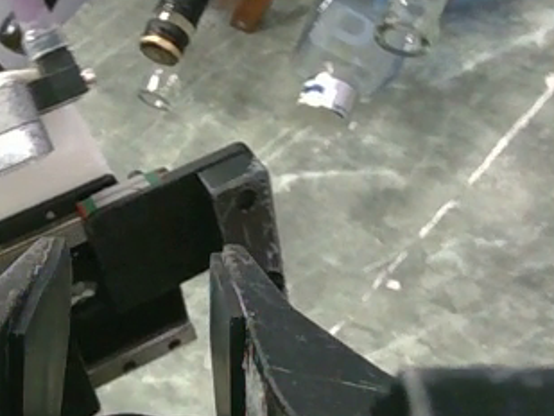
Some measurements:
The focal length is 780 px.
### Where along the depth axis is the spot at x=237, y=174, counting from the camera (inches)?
9.7

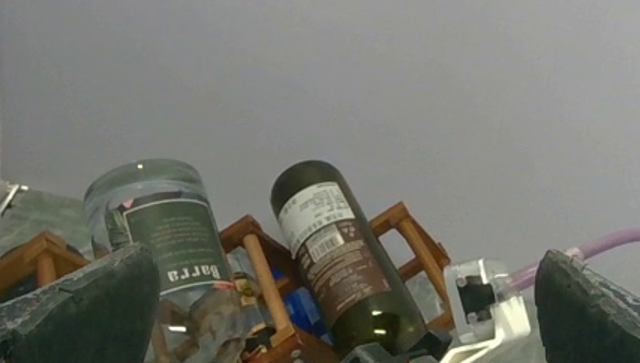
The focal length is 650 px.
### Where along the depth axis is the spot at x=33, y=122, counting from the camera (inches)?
31.0

